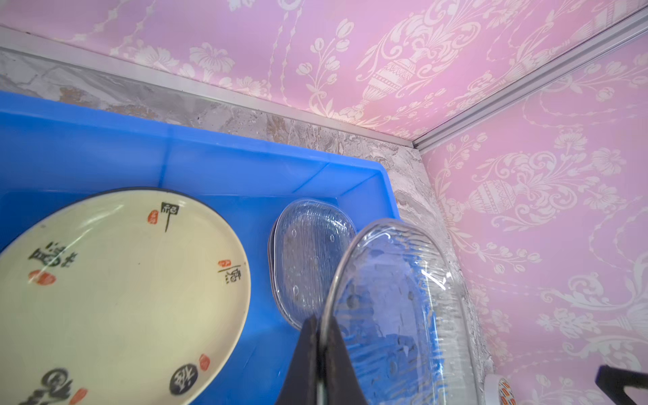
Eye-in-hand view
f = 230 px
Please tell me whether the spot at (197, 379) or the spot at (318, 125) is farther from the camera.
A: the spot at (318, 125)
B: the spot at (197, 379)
A: the spot at (318, 125)
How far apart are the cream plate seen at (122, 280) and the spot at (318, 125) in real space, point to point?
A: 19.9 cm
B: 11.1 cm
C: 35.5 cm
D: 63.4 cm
C: 35.5 cm
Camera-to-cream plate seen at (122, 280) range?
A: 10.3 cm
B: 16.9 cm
B: 16.9 cm
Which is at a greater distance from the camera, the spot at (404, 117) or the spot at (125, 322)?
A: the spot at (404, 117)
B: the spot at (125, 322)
A: the spot at (404, 117)
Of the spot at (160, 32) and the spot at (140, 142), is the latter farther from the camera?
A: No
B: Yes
A: No
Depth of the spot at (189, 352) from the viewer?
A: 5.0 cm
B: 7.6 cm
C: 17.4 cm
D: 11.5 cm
C: 17.4 cm
